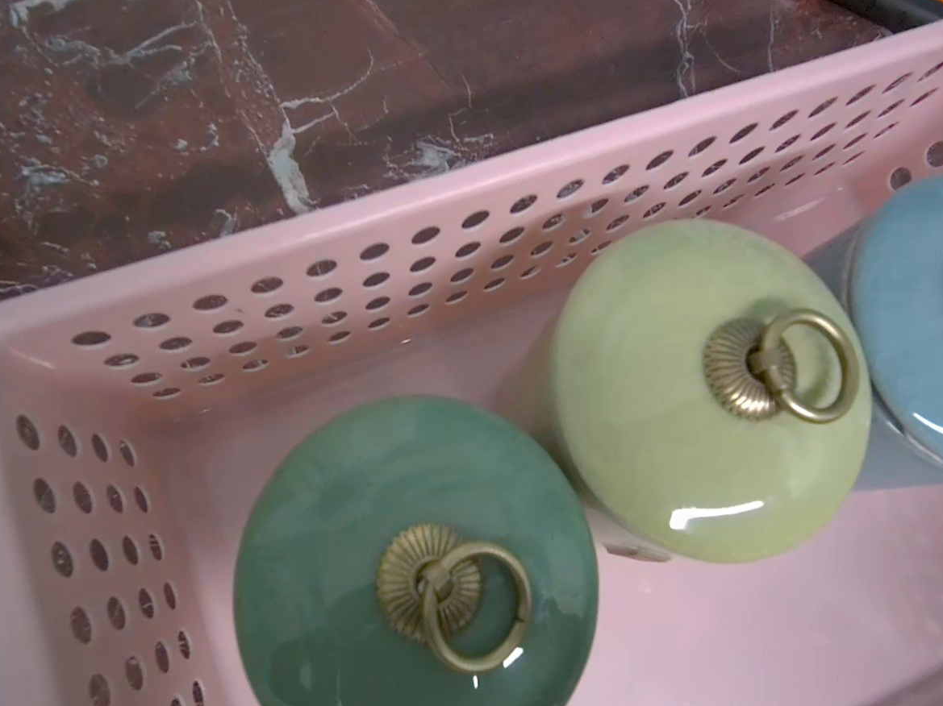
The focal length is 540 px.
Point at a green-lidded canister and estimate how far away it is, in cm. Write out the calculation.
Position in the image: (415, 566)
Endpoints: (235, 595), (596, 595)
Span in the image = 596 - 235 = 361 px
True span ≈ 7.8 cm
Depth = focal length * true span / span in the image = 540 * 7.8 / 361 = 11.7 cm
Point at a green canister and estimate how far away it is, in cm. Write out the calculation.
Position in the image: (689, 388)
Endpoints: (597, 259), (805, 538)
Span in the image = sqrt((805 - 597)^2 + (538 - 259)^2) = 348 px
True span ≈ 7.8 cm
Depth = focal length * true span / span in the image = 540 * 7.8 / 348 = 12.1 cm
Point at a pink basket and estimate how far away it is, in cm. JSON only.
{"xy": [915, 649], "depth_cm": 21.8}
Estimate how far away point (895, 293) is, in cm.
13.6
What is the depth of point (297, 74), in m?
0.227
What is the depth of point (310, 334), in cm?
17.7
